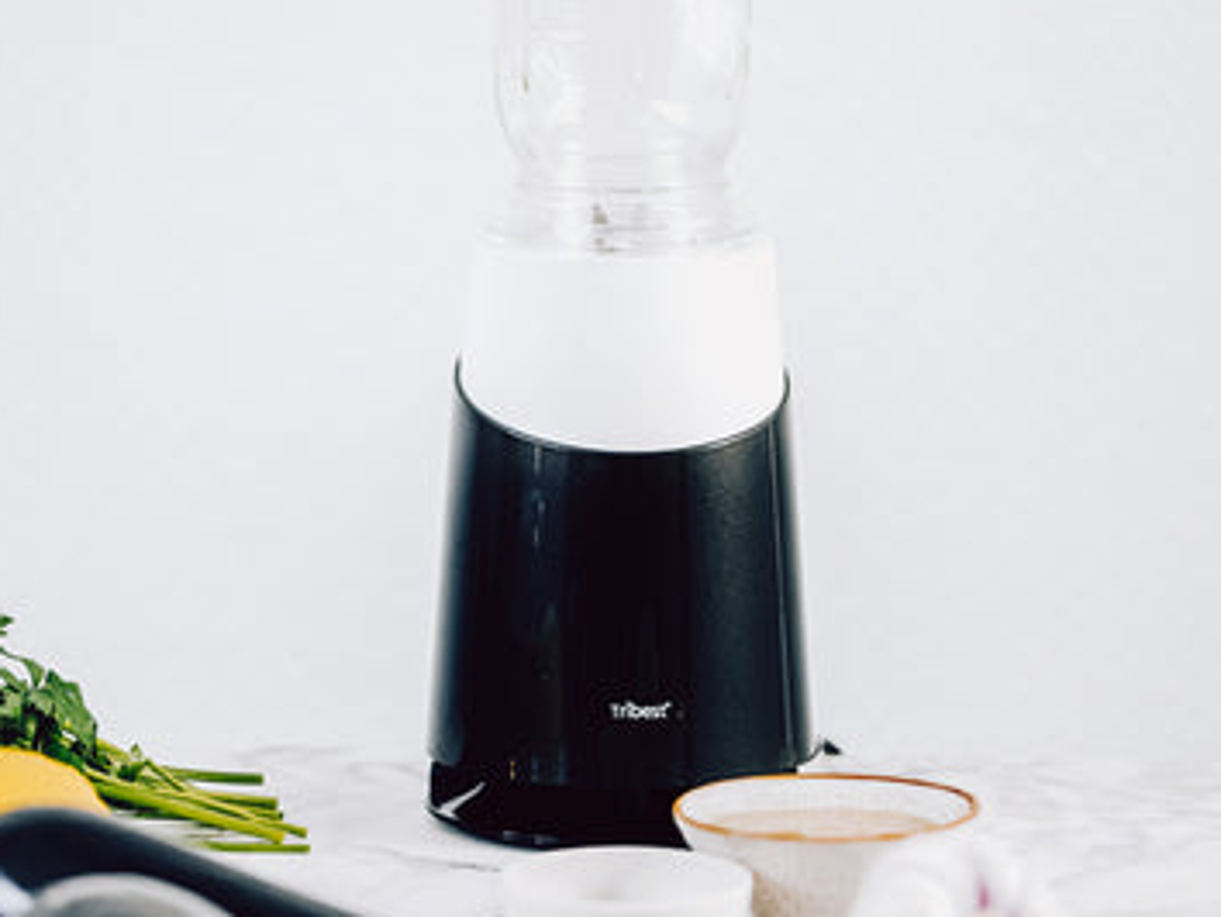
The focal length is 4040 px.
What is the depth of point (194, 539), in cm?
152.2
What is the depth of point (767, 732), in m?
1.275
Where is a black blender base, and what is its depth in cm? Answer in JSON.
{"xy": [612, 632], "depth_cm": 125.5}
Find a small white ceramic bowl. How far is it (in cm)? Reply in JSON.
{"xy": [812, 842], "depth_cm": 112.8}
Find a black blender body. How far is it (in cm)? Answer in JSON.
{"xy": [619, 380], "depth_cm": 125.7}
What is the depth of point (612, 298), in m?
1.256
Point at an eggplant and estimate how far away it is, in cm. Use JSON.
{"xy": [250, 898], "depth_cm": 104.6}
